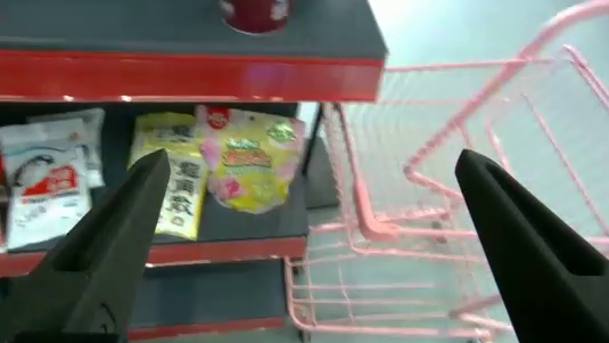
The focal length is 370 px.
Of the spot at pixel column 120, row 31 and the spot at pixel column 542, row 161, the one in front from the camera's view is the spot at pixel column 120, row 31.
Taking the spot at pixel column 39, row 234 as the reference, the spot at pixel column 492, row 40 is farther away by 1.52 m.
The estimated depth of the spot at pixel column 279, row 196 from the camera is 0.69 m.
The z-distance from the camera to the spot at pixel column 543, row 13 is 2.33 m.
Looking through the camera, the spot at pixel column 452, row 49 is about 2.01 m away.
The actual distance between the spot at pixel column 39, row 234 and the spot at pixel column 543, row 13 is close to 2.76 m.
